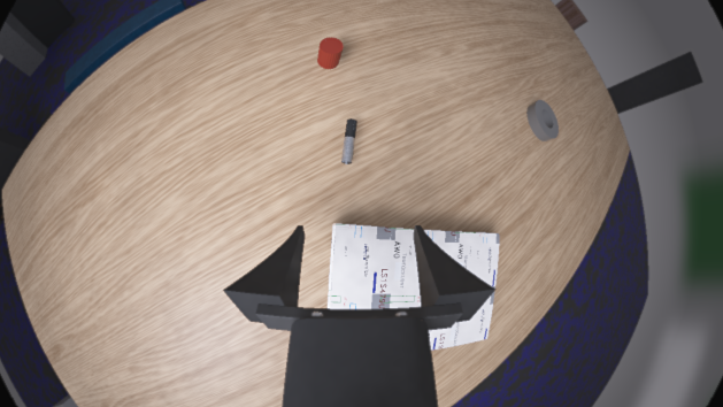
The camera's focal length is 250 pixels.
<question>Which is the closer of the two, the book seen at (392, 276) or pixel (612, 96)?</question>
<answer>book seen at (392, 276)</answer>
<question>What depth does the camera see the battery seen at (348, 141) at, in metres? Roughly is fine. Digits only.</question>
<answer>0.23</answer>
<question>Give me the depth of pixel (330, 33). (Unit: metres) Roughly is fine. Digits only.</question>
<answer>0.25</answer>
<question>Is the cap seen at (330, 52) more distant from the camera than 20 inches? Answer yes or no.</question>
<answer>No.</answer>
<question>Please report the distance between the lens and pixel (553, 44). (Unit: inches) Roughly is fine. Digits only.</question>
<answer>15</answer>
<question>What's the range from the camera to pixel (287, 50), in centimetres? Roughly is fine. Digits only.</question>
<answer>23</answer>
